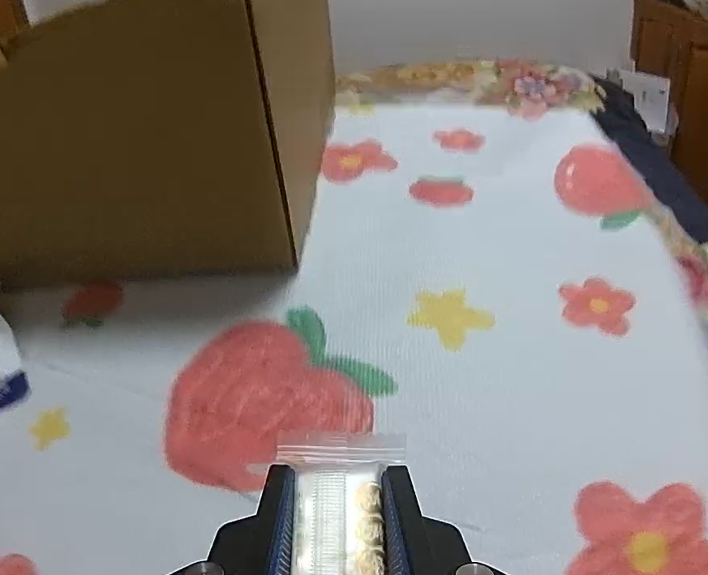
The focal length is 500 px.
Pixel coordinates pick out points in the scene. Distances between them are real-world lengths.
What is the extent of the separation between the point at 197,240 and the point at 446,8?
1934 millimetres

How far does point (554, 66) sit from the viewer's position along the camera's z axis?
3.821 feet

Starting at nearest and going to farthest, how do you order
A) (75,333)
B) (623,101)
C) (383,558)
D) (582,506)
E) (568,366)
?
(383,558), (582,506), (568,366), (75,333), (623,101)

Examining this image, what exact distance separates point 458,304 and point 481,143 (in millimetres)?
152

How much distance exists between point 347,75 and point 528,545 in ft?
4.104

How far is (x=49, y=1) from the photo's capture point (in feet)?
5.283

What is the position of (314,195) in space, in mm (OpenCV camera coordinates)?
(-21, -49, 261)

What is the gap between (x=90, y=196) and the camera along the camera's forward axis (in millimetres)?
193

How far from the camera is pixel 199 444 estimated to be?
0.516ft

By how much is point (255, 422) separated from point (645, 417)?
13.8cm

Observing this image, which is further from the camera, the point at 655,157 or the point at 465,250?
the point at 655,157

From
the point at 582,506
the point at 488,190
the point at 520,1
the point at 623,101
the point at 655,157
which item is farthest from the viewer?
the point at 520,1

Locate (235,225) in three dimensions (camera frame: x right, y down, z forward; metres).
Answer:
(-0.049, -0.027, 0.205)

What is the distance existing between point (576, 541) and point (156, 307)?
7.50 inches

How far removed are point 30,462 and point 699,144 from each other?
1.833 metres

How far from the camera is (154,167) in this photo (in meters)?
0.184

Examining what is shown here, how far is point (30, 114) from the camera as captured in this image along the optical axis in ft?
0.534

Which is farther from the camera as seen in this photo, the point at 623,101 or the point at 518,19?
the point at 518,19

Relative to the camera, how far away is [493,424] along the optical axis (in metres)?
0.155

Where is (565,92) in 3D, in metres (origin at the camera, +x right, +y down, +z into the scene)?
(0.514, -0.490, 1.079)

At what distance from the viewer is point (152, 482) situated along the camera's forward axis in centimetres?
14.6

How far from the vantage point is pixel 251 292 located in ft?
0.703

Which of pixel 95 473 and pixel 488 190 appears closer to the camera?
pixel 95 473
